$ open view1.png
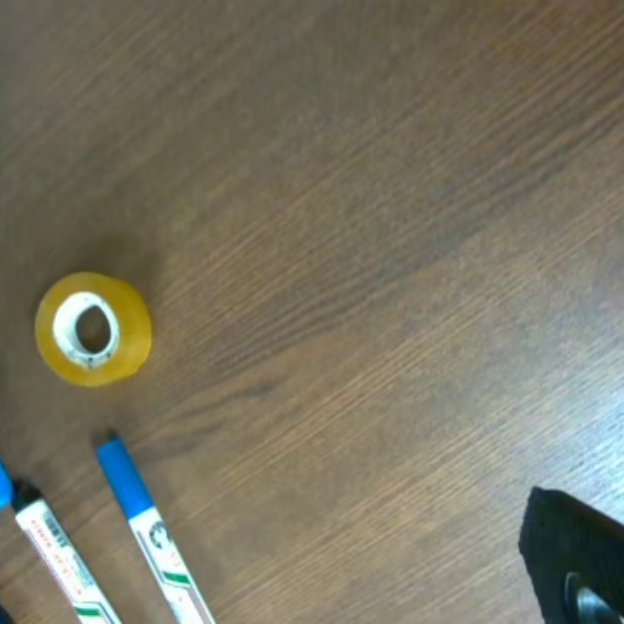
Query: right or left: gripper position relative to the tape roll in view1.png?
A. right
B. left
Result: A. right
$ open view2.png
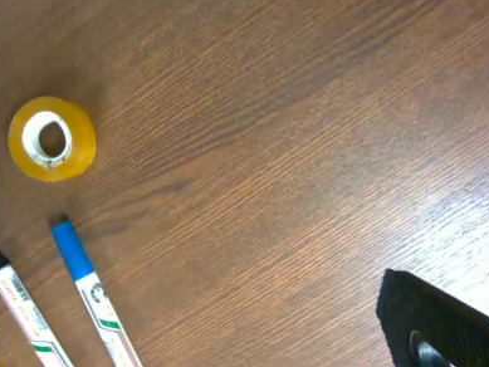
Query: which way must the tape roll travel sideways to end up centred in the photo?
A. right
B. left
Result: A. right
